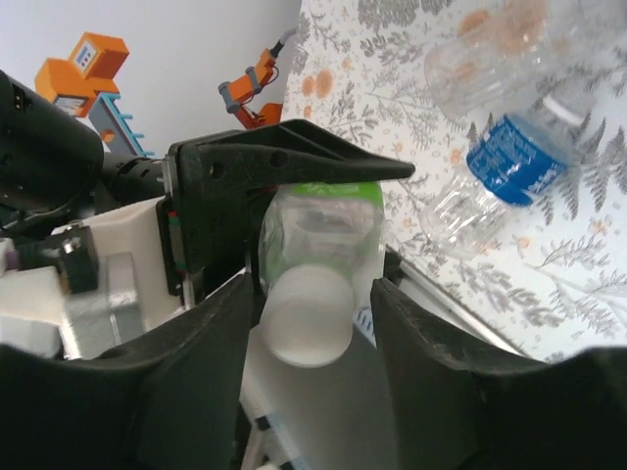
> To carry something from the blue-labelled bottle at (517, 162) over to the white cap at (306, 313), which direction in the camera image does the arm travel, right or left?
left
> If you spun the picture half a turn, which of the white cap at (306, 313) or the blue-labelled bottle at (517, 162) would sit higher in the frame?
the white cap
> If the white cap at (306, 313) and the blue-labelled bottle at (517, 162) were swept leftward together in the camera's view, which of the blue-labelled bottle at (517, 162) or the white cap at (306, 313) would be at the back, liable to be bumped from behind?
the blue-labelled bottle
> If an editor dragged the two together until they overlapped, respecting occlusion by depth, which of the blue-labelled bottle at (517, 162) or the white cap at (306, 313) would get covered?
the blue-labelled bottle
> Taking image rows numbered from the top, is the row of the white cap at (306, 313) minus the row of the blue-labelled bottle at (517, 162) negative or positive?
positive
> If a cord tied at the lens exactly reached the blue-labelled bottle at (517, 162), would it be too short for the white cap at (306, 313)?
no
